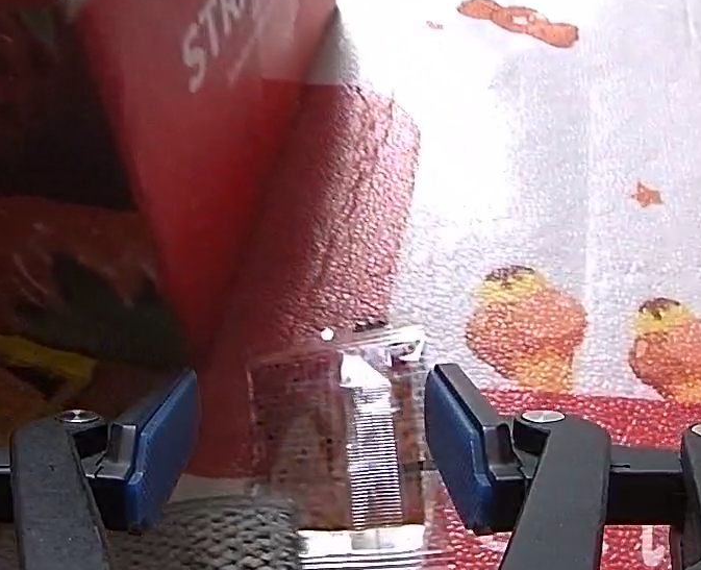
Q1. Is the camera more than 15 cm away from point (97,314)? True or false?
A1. True.

